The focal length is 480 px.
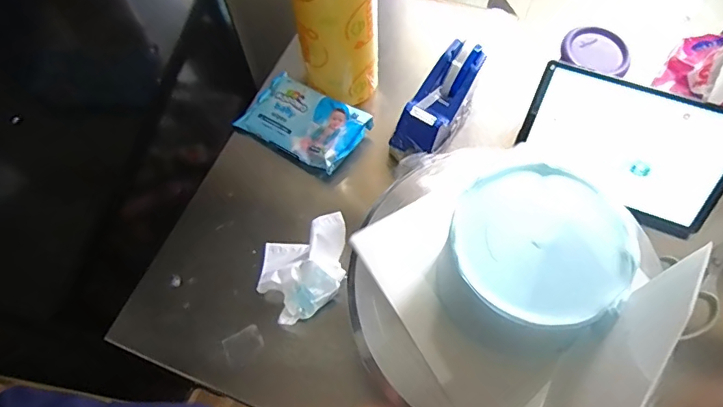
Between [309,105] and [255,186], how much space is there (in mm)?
138

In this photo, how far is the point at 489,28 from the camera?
3.504ft

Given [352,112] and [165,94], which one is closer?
[352,112]

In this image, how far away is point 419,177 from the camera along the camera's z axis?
19.97 inches

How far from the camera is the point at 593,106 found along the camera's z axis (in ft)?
1.91

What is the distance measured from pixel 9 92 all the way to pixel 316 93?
1.582 feet

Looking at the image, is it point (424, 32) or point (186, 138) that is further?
point (186, 138)

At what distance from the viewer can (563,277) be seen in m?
0.35

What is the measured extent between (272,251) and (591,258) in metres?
0.39

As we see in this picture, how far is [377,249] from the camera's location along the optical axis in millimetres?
470

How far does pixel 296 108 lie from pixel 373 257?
309mm

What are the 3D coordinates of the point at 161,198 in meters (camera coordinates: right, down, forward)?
(-0.457, -0.011, 1.106)

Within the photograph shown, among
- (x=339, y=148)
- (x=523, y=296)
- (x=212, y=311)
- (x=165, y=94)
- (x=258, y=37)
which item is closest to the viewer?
(x=523, y=296)

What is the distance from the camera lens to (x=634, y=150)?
0.59 meters

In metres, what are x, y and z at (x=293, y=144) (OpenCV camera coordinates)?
(-0.095, -0.083, 0.674)

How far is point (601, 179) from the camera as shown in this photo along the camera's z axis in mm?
616

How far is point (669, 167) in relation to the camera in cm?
58.3

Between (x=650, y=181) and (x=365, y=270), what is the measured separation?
0.39 meters

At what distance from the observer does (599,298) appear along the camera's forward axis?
0.34m

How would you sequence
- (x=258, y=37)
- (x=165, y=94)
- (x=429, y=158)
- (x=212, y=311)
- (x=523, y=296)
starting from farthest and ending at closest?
1. (x=258, y=37)
2. (x=165, y=94)
3. (x=212, y=311)
4. (x=429, y=158)
5. (x=523, y=296)

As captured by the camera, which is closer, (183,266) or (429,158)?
(429,158)

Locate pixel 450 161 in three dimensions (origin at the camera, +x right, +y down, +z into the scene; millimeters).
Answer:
(95, -45, 517)

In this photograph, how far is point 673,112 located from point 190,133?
99.5cm
